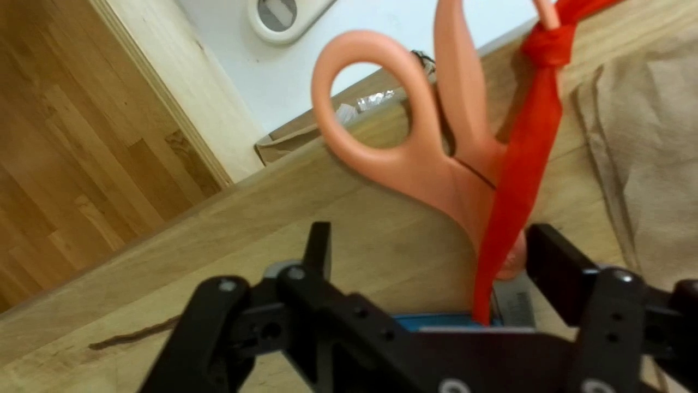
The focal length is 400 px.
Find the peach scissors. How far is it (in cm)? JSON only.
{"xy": [451, 182], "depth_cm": 14.9}
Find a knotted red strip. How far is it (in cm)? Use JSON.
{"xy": [546, 47], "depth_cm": 12.7}
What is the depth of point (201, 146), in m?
0.26
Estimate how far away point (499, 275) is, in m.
0.16
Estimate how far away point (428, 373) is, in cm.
7.3
